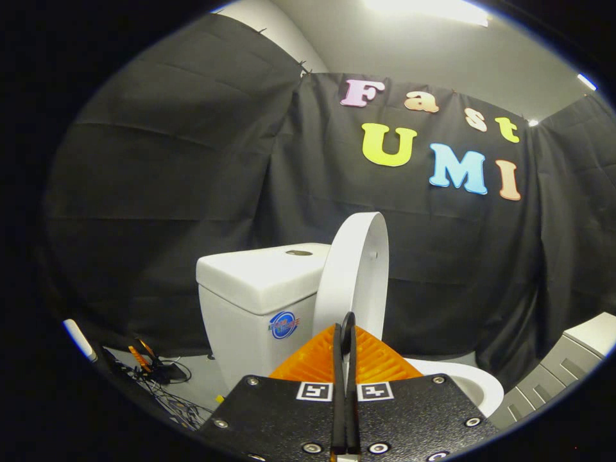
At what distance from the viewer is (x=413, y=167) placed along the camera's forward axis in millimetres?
1003

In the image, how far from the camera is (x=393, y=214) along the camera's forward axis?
1.003 meters

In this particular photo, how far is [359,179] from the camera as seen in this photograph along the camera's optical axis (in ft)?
3.505

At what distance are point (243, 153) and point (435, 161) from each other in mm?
1038

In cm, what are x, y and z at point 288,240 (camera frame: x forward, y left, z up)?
(109.2, 10.4, -5.8)

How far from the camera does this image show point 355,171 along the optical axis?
1.075 m

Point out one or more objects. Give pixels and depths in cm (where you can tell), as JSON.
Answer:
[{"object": "tank", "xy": [254, 282], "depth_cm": 18.8}, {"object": "round flush button", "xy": [299, 253]}, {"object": "grey cabinet", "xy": [568, 366]}, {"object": "white toilet lid", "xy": [353, 269]}]

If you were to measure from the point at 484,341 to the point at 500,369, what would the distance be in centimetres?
28.2

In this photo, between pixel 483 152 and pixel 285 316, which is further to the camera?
pixel 483 152

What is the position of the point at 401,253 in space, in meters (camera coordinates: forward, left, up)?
(0.965, -0.460, -0.126)

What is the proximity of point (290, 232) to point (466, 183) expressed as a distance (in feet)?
3.356

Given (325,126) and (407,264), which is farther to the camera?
(325,126)

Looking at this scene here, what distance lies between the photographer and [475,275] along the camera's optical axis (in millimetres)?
829

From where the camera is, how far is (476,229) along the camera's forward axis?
0.853 m

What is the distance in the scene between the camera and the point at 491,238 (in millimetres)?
817

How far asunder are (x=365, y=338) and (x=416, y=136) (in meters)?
1.316

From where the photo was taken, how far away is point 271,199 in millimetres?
1105

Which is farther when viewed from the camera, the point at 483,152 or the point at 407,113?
the point at 407,113
